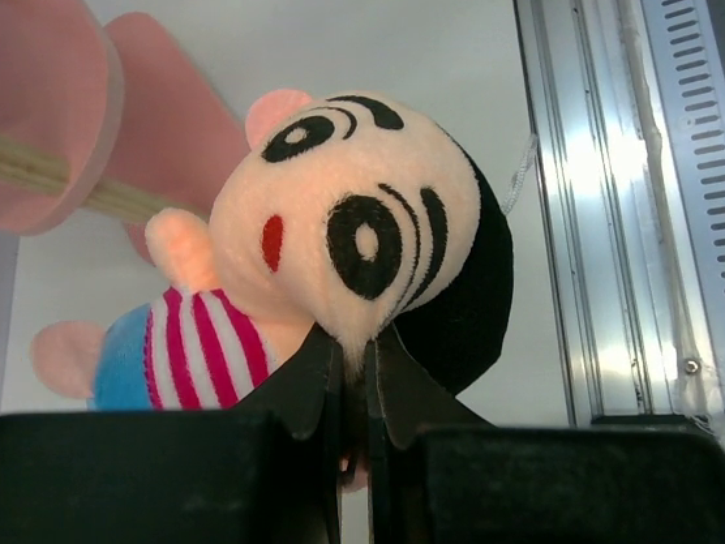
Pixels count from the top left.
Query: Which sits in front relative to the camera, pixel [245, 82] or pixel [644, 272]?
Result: pixel [644, 272]
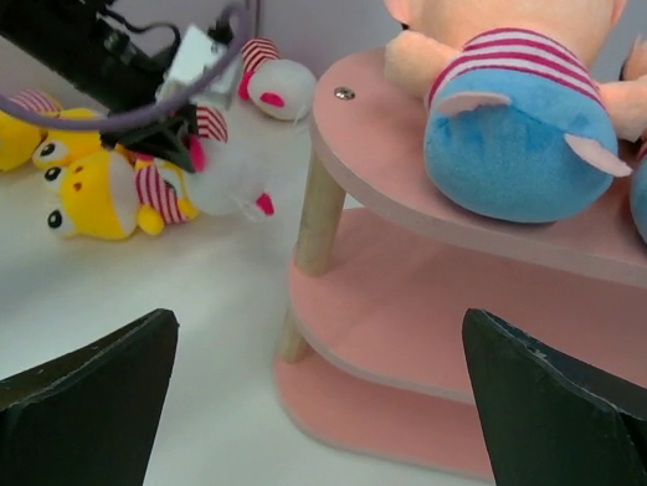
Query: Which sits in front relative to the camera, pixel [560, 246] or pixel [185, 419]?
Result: pixel [560, 246]
